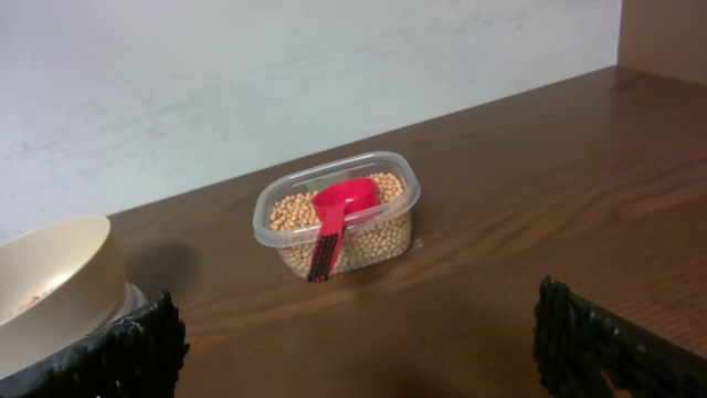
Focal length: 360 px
Q1. Along the gripper's pointing direction, would the red plastic scoop lie beyond a 500 millimeters advance? Return a boolean.
A1. False

Q2. How much further along its pointing direction must the tool tip go to reach the level of the bowl at (62, 265)? Answer in a sentence.
A2. I'd say 236 millimeters.

Q3. Relative to my gripper, is the bowl at (62, 265) on the left or the right? Tell me briefly.
A3. The bowl at (62, 265)? left.

